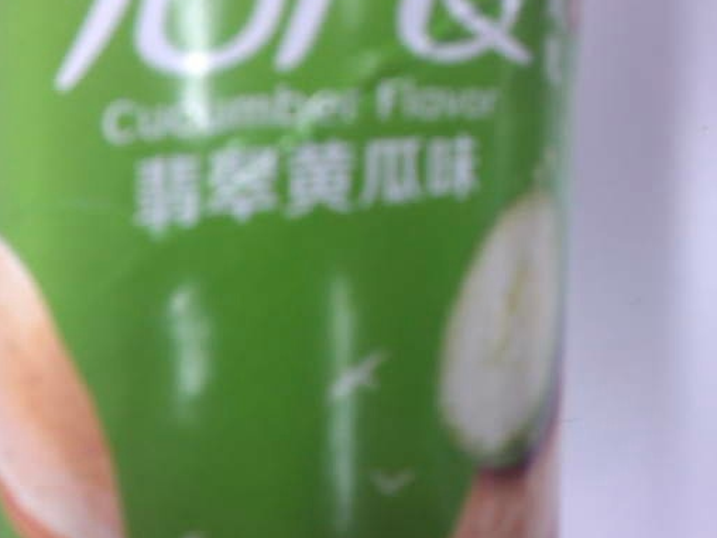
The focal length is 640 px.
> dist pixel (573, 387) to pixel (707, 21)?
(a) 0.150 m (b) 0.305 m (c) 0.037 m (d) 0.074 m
a
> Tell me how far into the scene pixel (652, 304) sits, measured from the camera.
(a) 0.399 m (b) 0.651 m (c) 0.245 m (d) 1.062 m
c
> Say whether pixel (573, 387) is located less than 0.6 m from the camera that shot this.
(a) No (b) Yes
b
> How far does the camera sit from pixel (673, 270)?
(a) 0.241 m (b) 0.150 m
a
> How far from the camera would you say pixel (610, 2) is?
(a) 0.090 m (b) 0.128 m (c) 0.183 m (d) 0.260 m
d
